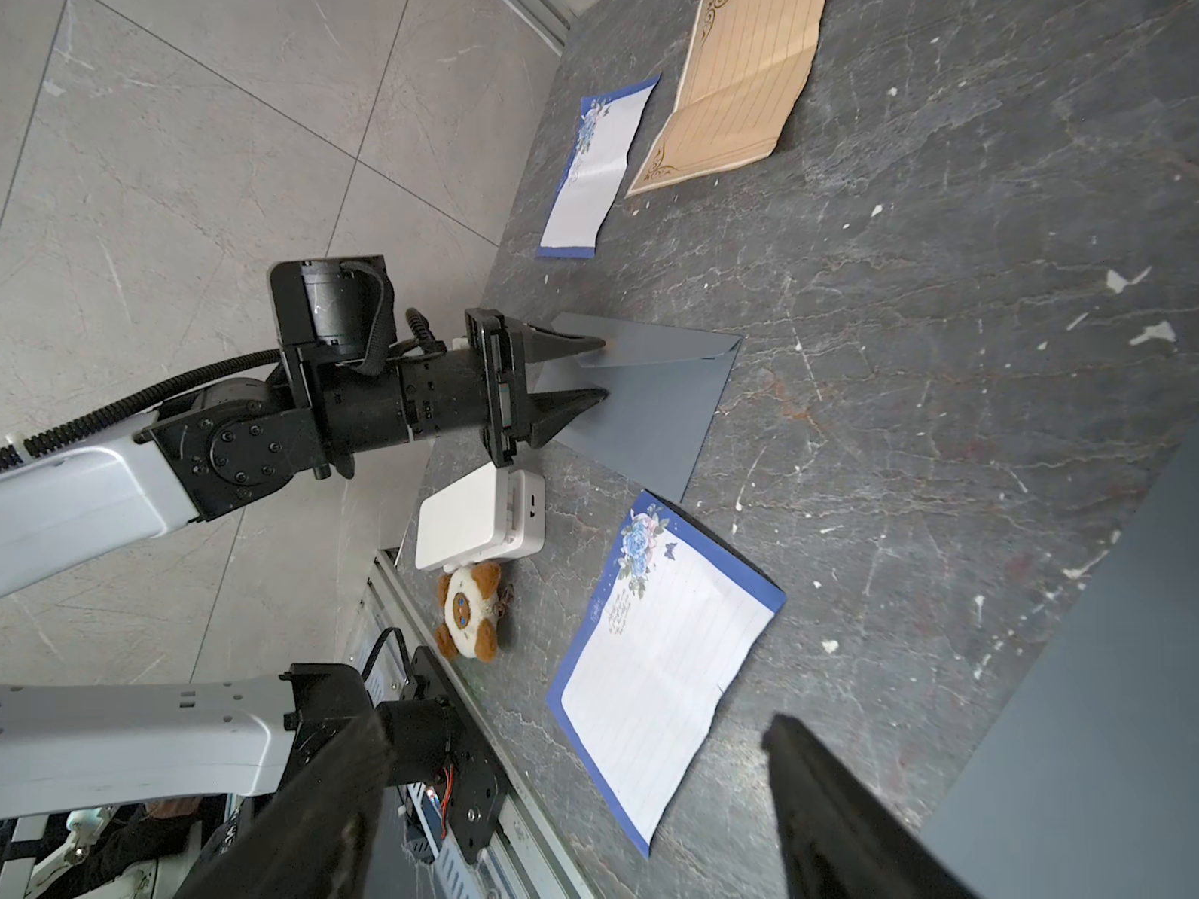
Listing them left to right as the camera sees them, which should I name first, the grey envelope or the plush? the plush
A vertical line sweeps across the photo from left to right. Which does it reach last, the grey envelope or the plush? the grey envelope
